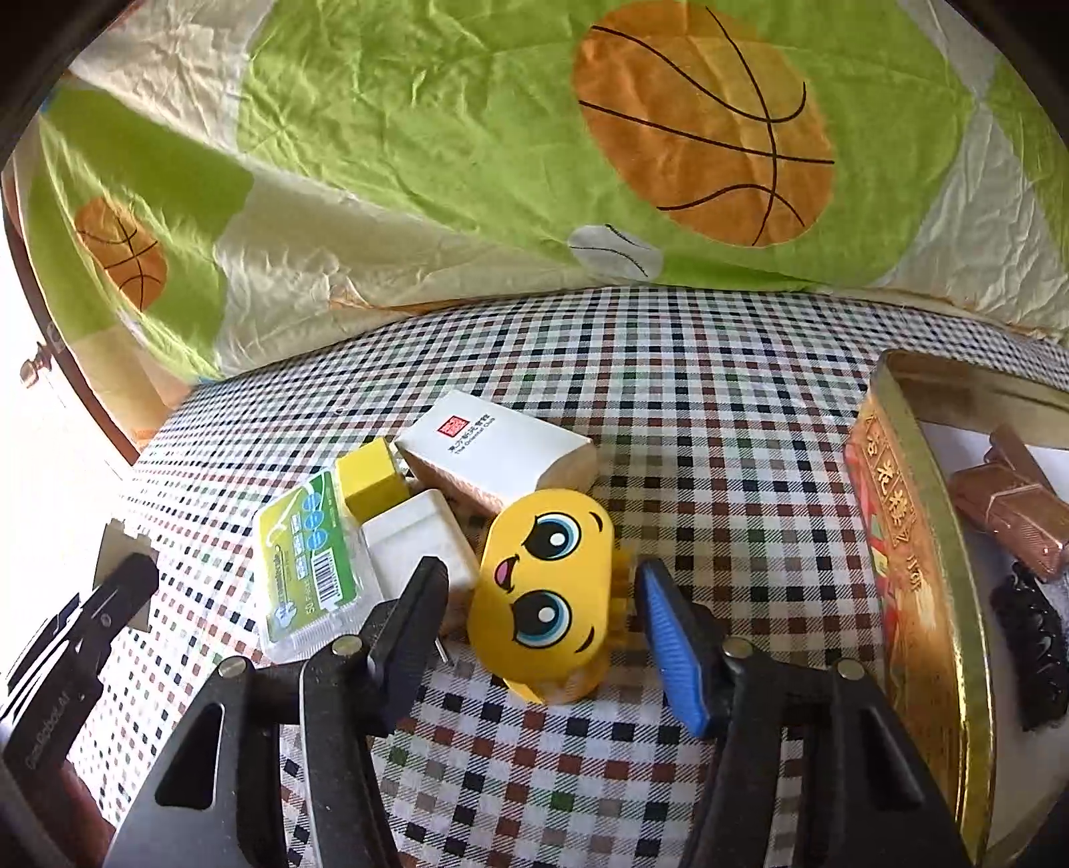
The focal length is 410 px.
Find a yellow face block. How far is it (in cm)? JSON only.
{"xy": [540, 604], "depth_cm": 10.4}
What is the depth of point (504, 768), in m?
0.098
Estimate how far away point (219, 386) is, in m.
0.348
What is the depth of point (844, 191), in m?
0.158
